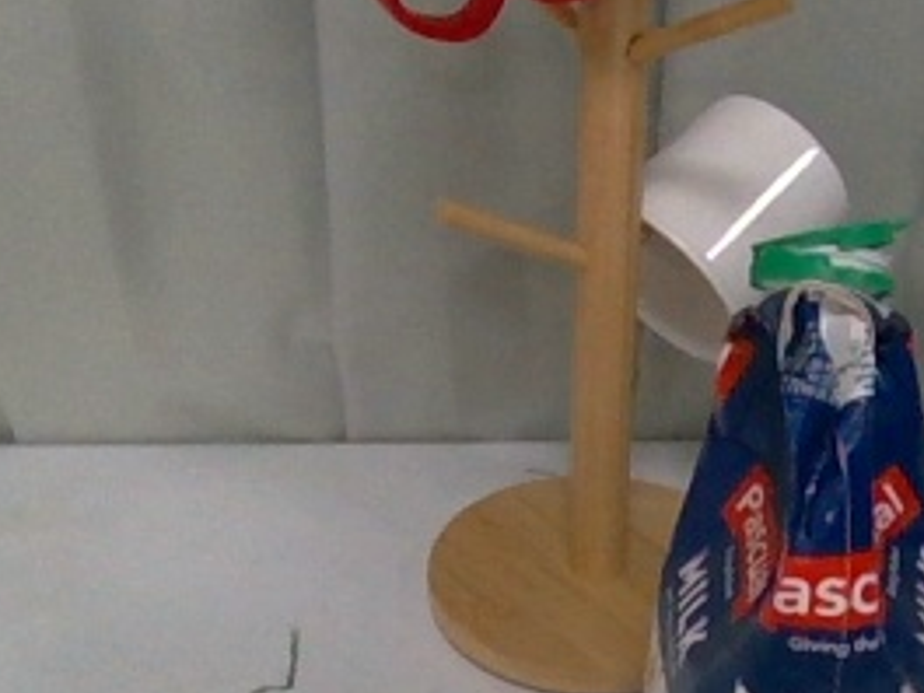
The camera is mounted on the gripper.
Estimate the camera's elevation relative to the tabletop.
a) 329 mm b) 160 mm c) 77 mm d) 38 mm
a)
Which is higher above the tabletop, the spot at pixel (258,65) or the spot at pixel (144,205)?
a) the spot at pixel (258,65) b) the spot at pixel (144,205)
a)
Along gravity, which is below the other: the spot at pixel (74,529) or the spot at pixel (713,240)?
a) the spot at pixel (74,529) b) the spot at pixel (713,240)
a)
